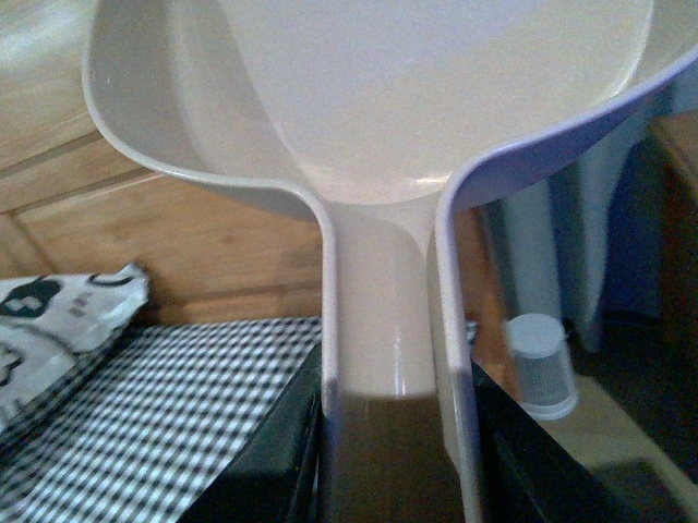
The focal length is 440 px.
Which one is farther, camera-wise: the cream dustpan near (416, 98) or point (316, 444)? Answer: the cream dustpan near (416, 98)
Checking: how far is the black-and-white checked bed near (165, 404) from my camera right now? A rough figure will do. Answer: 566 millimeters
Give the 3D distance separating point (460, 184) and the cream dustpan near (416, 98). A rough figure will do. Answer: 100 millimeters
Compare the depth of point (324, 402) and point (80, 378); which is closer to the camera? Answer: point (324, 402)
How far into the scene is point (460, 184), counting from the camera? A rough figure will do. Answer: 91 millimeters
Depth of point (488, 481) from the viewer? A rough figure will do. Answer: 75 millimeters
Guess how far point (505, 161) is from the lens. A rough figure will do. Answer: 92 millimeters
